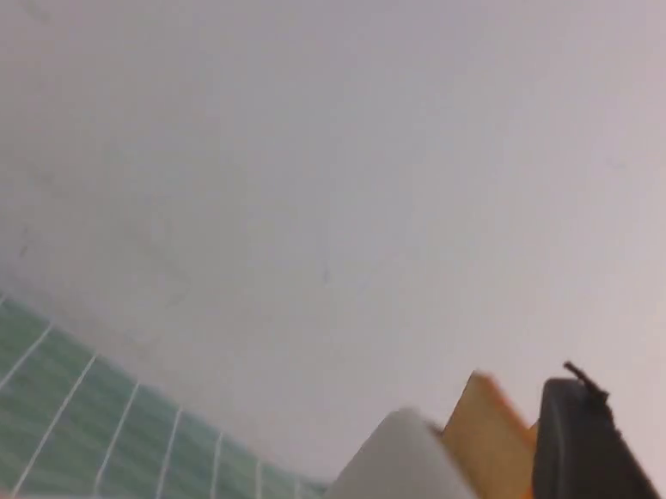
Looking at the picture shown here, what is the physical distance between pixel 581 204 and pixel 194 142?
0.342 metres

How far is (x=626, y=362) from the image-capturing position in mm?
743

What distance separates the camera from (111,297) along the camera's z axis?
2.297ft

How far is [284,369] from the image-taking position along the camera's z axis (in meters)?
0.731

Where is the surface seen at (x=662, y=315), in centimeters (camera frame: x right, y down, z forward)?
(31.1, 6.3, 72.7)

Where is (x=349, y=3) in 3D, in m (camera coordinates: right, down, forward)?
(0.013, -0.197, 0.617)

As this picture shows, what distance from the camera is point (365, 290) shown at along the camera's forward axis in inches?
27.81

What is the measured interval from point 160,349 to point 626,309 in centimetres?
43.5

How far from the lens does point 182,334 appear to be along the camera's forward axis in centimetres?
71.5

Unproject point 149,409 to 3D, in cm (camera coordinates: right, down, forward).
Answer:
(-16.4, 14.3, 70.4)

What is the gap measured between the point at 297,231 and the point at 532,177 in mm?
211

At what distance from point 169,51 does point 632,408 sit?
1.797 ft

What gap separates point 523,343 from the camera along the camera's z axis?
2.399ft

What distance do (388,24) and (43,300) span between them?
38.3 cm

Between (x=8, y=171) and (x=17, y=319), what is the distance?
0.415 ft

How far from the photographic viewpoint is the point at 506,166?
26.35 inches

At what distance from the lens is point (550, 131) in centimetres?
66.0

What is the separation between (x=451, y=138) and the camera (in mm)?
659
